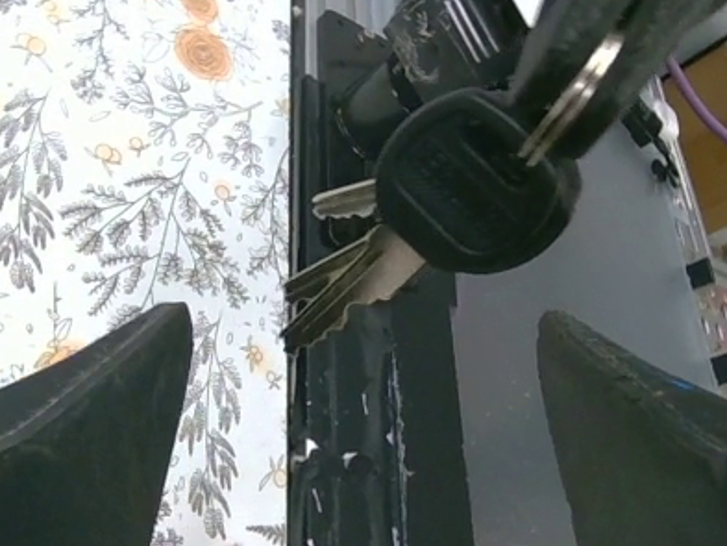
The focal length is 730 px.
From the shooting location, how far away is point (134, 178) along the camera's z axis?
38.0 cm

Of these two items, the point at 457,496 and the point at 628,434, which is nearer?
the point at 628,434

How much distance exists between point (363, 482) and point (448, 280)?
6.57 inches

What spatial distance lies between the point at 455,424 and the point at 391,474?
6.6 centimetres

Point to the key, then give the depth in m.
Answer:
(476, 180), 0.092 m

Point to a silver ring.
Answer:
(585, 95)

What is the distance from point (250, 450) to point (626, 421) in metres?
0.29

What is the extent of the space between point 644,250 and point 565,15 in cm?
70.5

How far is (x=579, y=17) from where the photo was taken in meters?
0.08

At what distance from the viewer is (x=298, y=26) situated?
0.51 meters

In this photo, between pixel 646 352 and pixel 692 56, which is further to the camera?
pixel 692 56

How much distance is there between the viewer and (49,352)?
0.32m

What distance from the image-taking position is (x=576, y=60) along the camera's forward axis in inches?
3.32

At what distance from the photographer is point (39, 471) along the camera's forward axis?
0.08 m

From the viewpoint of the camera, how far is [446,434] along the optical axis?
45.7 centimetres

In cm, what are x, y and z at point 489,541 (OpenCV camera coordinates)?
(7.7, 16.2, 44.8)

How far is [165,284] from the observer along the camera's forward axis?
14.56 inches

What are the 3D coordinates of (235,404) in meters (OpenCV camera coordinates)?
(-0.064, 0.066, 0.371)

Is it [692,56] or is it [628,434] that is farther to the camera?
[692,56]
